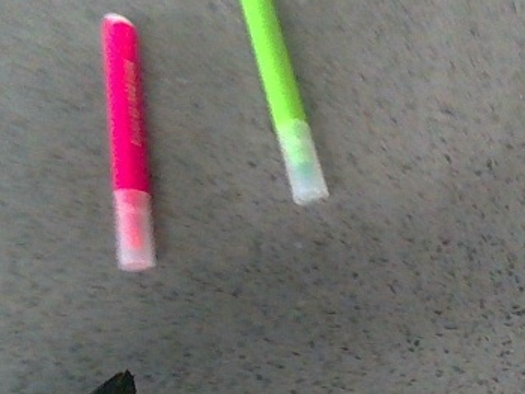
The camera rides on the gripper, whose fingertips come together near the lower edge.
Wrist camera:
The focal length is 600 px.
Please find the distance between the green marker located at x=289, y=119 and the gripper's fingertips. 7.7 inches
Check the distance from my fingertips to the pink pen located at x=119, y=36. 10.6 inches
